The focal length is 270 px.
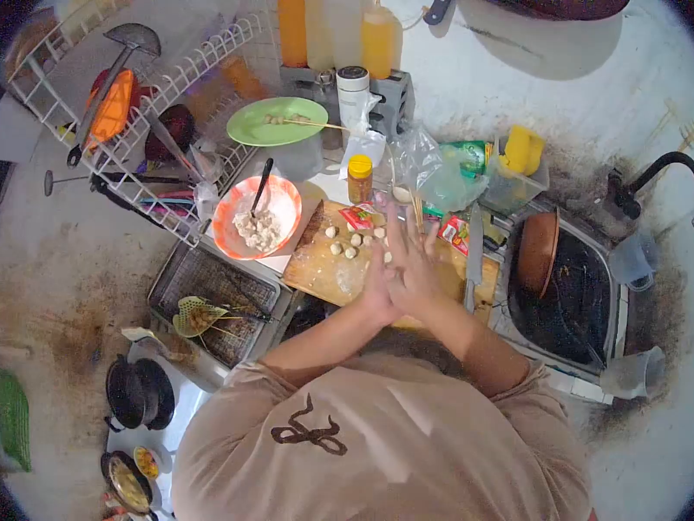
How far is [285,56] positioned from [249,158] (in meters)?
0.279

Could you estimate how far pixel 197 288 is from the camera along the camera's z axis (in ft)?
2.506

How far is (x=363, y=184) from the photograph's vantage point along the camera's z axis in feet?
1.659

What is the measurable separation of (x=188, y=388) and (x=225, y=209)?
1.643 feet

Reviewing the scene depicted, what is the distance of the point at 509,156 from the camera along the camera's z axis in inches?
17.53

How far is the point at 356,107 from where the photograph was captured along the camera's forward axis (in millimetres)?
477

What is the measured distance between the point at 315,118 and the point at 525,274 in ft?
1.893

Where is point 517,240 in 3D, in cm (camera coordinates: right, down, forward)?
(40.2, -4.9, 53.4)

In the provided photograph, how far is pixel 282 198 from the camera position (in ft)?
1.770

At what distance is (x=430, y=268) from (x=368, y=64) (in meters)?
0.449

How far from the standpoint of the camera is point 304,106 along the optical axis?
0.518m

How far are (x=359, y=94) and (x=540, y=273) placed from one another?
1.769ft

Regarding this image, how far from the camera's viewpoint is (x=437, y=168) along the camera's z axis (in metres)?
0.462

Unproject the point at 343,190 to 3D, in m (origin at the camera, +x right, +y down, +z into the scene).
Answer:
(-0.009, -0.161, 0.597)

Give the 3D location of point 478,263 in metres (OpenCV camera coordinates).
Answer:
(0.261, 0.005, 0.485)

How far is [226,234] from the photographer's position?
20.02 inches

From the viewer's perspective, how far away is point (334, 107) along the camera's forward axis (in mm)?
514
